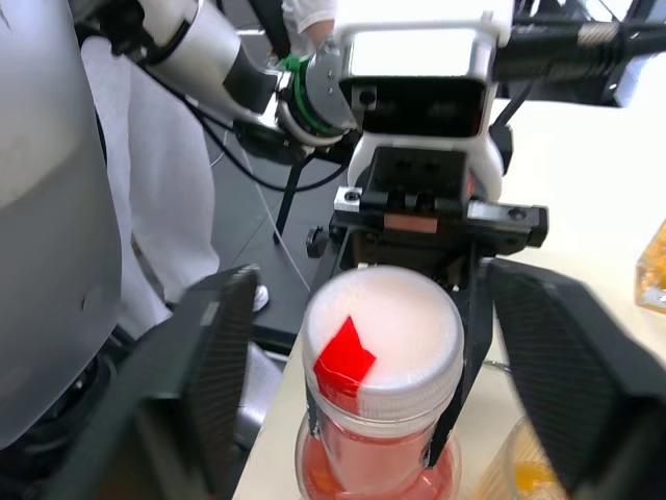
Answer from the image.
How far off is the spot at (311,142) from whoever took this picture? 32.9cm.
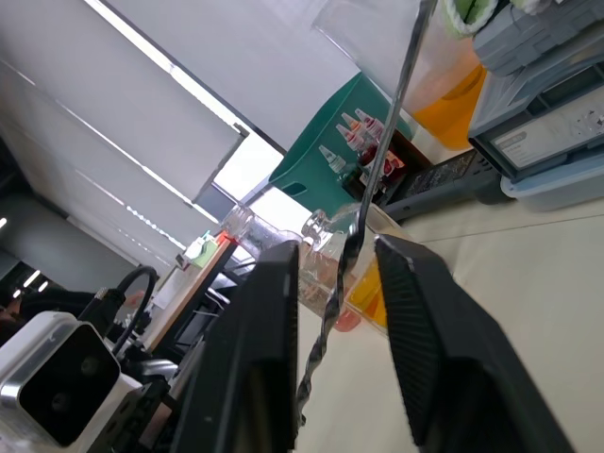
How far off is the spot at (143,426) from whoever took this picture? 16.4cm.
